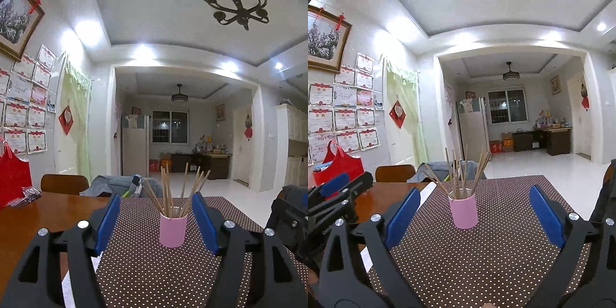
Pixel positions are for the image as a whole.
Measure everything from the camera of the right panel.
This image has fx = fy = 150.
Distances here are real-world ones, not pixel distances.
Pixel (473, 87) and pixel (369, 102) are 4.10m apart.
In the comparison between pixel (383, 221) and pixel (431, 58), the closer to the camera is pixel (383, 221).
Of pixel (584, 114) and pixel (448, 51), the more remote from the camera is pixel (584, 114).
